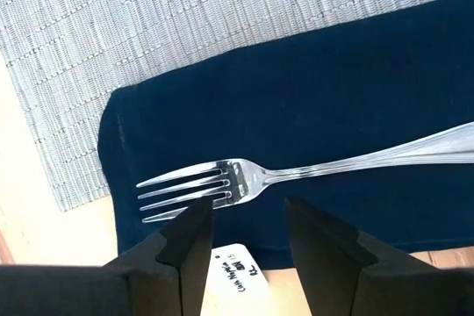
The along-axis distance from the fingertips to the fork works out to 47 mm.
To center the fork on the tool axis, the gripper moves 120 mm to the right and 13 mm up.
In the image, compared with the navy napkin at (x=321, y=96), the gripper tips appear lower.
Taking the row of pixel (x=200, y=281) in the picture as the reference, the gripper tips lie above it.
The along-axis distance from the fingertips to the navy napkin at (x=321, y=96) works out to 60 mm.
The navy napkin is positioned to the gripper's right.
